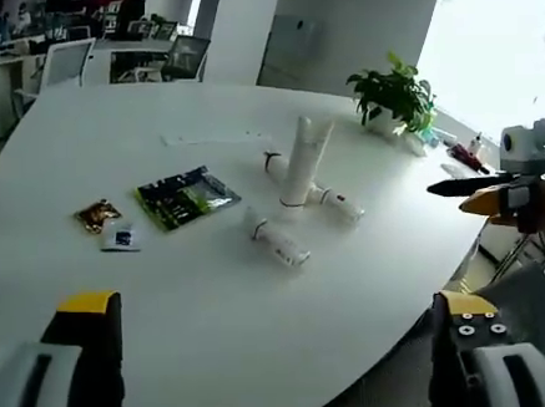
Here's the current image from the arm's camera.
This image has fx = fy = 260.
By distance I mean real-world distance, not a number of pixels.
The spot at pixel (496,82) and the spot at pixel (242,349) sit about 2.61 meters from each other.
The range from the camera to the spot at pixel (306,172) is 0.40 meters.
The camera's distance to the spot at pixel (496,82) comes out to 1.48 meters.
